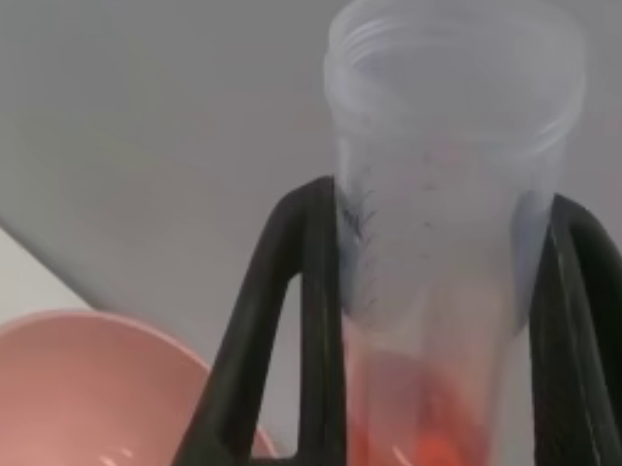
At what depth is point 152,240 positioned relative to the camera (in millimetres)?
376

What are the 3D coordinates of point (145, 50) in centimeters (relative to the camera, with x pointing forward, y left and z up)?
(33.1, 6.7, 7.5)

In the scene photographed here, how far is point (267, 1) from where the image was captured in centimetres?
31.2

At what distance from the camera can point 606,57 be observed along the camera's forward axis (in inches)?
11.80

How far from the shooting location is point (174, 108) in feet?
1.118

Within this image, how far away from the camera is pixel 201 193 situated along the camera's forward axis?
360mm

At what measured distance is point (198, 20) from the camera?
320 mm

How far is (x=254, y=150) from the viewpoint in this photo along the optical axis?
1.128 feet

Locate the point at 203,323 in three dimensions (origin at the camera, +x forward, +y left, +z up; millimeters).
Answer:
(395, 52, -45)

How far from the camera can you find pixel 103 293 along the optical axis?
0.397m

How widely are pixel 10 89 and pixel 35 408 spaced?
0.457 ft

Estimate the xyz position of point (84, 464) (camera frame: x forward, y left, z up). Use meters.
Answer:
(0.316, 0.089, -0.091)

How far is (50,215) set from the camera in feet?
1.243
